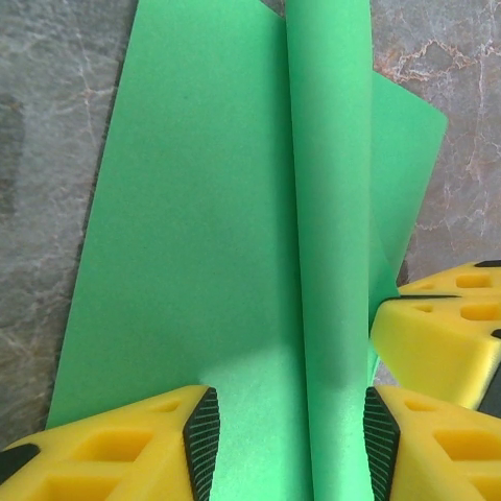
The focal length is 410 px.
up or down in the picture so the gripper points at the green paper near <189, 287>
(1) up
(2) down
1
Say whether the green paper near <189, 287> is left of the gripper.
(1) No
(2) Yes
2
